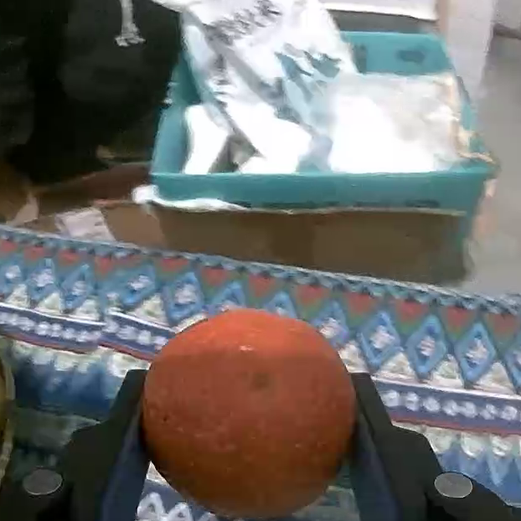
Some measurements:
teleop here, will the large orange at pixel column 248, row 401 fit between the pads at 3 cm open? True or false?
false
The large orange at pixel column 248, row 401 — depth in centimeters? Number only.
9.3
